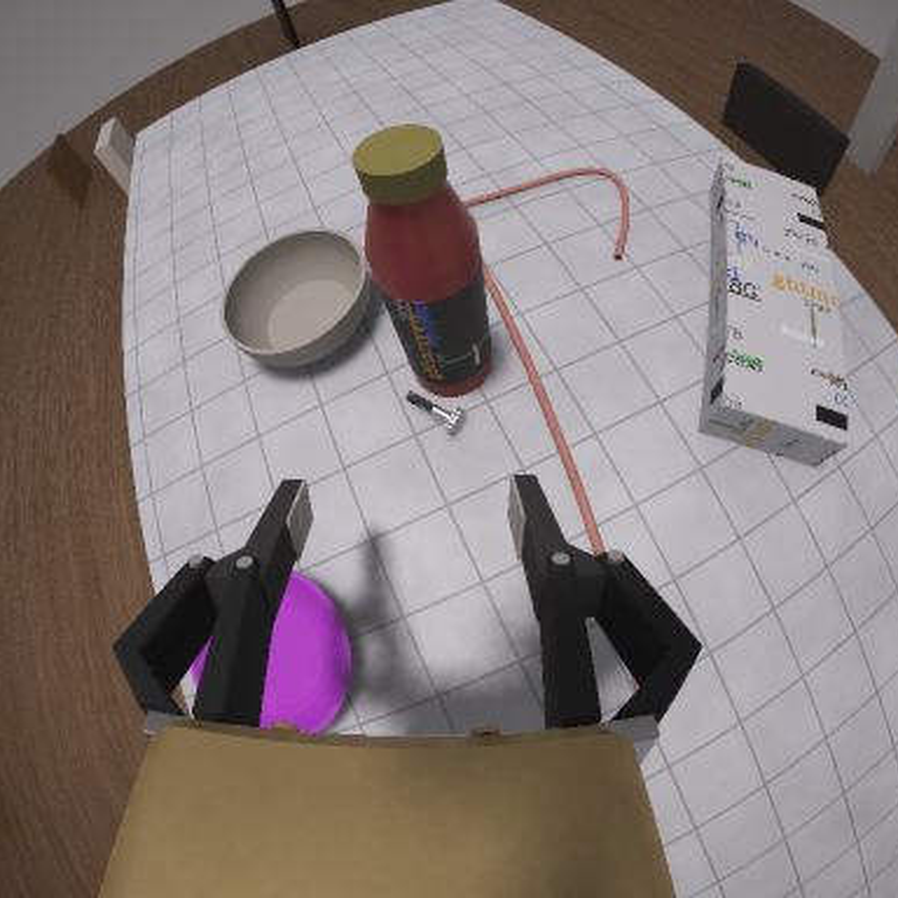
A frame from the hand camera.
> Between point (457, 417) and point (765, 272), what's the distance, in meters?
0.198
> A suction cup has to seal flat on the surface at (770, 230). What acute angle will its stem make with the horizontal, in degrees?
90
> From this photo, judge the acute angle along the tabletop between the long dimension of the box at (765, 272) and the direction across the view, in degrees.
72
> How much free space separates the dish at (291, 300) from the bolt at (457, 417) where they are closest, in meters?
0.049
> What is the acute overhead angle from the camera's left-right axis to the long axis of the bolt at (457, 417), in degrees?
33
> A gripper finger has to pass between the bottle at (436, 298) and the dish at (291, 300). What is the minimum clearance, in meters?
0.030
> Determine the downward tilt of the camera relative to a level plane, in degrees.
69
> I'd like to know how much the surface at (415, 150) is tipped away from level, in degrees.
0
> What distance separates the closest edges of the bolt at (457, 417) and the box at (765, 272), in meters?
0.125
